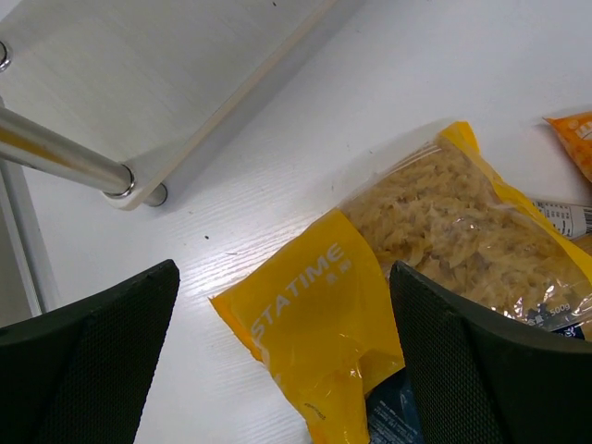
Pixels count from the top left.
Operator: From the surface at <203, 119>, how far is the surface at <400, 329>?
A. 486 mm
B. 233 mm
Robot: B.
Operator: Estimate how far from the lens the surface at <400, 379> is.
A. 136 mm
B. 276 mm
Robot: B.
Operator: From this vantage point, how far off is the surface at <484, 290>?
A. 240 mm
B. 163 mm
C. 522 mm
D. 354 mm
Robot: A.
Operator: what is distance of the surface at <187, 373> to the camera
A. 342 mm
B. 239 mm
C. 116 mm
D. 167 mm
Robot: A.
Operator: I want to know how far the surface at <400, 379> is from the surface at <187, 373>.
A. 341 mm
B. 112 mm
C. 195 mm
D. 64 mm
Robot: C.
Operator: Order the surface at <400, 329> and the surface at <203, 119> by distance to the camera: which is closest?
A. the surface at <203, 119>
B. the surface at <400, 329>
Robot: B.
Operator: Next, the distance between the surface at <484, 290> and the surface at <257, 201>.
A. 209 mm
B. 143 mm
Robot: A.
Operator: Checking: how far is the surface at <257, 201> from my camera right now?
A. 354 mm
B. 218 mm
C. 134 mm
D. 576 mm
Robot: A.
